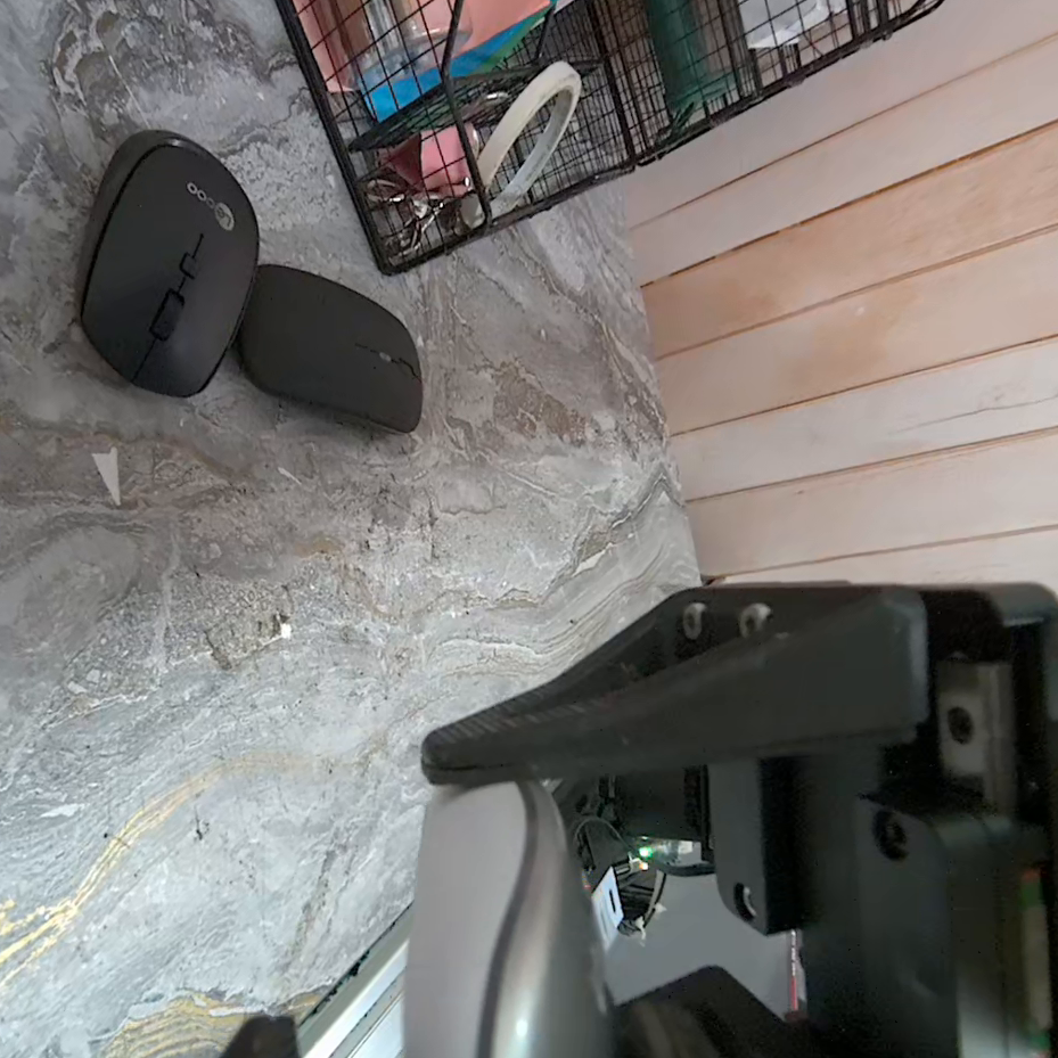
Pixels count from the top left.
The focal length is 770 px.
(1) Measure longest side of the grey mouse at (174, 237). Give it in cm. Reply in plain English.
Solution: Along its longest axis, the grey mouse at (174, 237) measures 8.8cm.
